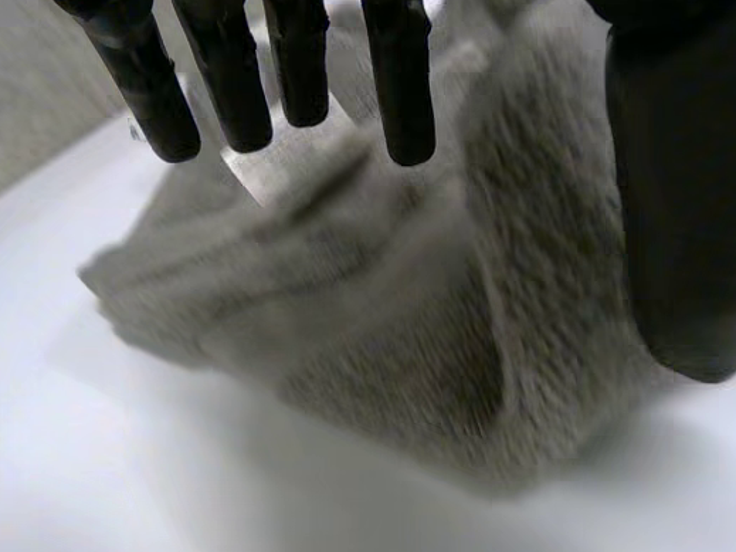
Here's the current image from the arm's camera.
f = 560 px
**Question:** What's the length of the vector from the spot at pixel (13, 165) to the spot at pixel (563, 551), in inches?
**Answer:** 23.7in

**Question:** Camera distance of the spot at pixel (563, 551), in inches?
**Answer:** 6.6in

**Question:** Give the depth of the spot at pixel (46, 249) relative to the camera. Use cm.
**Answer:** 39.2cm

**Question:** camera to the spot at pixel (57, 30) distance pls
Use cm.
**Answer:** 56.7cm

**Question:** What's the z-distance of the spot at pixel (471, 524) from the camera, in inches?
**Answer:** 7.0in

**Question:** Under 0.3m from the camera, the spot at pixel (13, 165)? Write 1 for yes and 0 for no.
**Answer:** 0

